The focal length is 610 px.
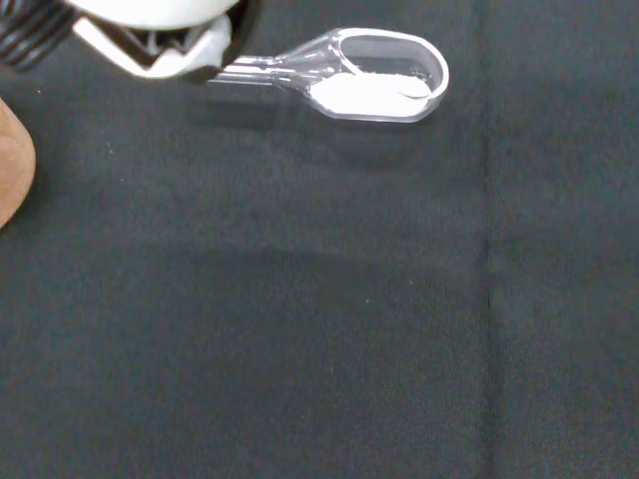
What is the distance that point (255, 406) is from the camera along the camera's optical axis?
0.207 meters

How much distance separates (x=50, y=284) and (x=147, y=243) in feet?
0.127

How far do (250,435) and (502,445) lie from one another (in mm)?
82

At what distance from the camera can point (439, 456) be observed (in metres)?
0.196

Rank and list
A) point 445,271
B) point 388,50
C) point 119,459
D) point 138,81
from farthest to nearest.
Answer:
point 138,81 > point 388,50 > point 445,271 > point 119,459

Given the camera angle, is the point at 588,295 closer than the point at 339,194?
Yes

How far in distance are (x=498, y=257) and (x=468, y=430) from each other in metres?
0.064

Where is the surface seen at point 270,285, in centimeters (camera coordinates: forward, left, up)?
(22.7, 2.0, -1.7)

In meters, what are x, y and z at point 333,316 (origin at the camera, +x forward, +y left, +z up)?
(0.220, -0.004, -0.028)

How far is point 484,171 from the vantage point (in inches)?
9.56

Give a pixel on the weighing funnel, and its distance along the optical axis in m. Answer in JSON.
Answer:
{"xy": [364, 78], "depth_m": 0.257}

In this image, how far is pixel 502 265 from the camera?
0.224 metres

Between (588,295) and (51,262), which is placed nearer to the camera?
(588,295)

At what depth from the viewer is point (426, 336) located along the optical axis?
0.702 ft

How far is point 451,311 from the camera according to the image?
0.217 metres

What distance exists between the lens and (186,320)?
223 mm

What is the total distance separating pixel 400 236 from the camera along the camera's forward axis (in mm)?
233

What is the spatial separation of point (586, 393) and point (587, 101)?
123 millimetres
